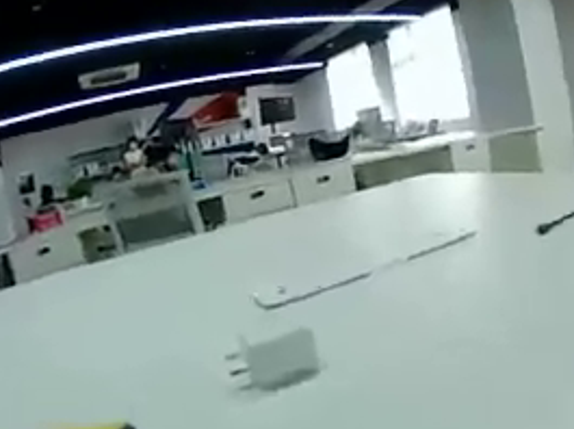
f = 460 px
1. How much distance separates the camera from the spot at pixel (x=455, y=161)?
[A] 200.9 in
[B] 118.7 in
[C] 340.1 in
B
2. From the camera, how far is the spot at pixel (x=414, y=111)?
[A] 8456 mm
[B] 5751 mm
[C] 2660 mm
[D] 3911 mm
B
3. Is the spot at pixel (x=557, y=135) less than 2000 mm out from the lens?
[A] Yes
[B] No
B
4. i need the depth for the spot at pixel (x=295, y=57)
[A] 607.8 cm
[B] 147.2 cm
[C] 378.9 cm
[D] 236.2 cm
A
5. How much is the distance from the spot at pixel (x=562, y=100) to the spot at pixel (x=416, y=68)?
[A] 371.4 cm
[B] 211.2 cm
B
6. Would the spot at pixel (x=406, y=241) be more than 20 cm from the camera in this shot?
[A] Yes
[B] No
A
